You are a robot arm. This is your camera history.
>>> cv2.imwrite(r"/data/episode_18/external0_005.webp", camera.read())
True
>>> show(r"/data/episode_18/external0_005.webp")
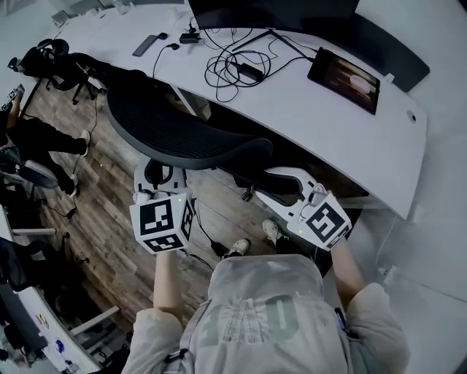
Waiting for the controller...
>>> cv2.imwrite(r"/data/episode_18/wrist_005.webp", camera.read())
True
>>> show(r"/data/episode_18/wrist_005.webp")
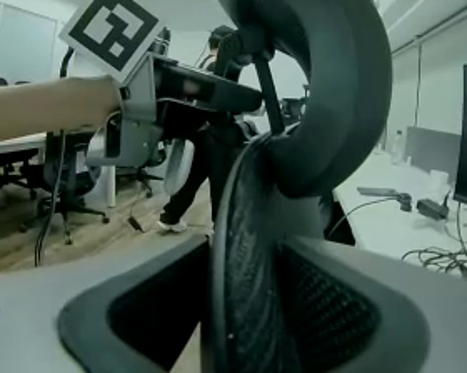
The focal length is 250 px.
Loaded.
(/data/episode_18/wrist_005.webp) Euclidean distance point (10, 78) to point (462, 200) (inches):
209.7
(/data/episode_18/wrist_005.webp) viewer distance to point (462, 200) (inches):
20.7
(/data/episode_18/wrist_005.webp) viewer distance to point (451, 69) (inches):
47.6
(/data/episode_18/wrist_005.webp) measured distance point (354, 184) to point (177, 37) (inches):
196.4
